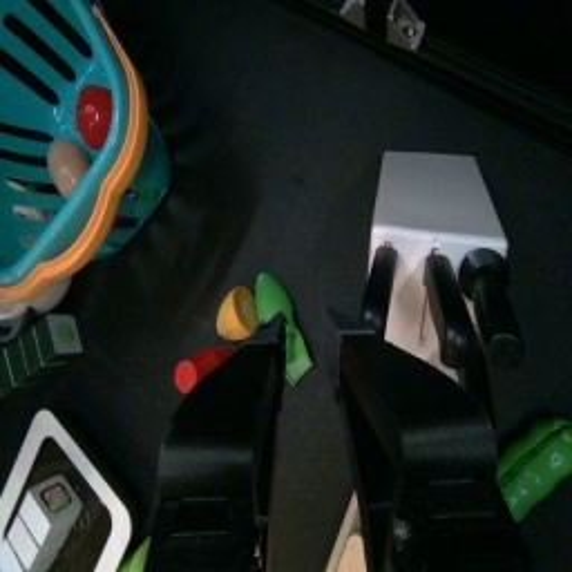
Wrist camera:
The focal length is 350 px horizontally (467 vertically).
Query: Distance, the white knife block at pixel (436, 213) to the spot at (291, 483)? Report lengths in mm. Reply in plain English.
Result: The spot at (291, 483) lies at a distance from the white knife block at pixel (436, 213) of about 236 mm.
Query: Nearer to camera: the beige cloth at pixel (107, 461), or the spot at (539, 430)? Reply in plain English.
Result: This photo doesn't show any beige cloth.
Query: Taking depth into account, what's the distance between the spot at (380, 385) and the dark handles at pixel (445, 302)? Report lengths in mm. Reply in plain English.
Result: Measured point to point, the spot at (380, 385) and the dark handles at pixel (445, 302) are 93 mm apart.
